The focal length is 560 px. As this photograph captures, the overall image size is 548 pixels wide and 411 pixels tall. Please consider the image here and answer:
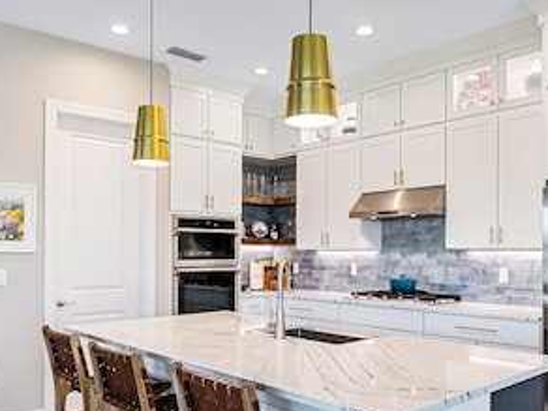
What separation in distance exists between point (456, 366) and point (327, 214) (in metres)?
3.46

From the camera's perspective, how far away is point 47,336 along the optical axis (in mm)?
2738

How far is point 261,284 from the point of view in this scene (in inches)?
230

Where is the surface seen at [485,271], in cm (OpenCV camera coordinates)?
(170, 53, 444)

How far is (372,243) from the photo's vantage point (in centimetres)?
518

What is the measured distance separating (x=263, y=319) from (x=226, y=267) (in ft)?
6.86

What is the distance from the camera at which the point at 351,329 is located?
4.66 meters

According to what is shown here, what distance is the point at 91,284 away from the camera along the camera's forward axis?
4595 mm

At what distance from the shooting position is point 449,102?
449 cm

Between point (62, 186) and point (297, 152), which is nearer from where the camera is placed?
point (62, 186)

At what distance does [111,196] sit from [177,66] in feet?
4.15

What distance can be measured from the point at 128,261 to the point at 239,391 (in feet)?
11.3

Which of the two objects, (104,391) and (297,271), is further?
(297,271)

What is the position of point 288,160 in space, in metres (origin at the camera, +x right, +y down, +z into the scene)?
(0.16, -0.47, 6.16)

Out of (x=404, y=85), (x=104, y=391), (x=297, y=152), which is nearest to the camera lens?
(x=104, y=391)

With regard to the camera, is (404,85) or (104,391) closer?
(104,391)

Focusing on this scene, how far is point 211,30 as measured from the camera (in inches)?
168

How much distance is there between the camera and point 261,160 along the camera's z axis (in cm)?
614

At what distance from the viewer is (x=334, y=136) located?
5.39 m

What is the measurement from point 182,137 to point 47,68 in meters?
1.22

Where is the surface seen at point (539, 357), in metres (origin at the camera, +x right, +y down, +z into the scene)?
(1.02, 0.59, 2.09)

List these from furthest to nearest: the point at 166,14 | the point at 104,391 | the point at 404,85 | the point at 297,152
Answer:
the point at 297,152 > the point at 404,85 > the point at 166,14 > the point at 104,391

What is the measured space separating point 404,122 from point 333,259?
166 cm
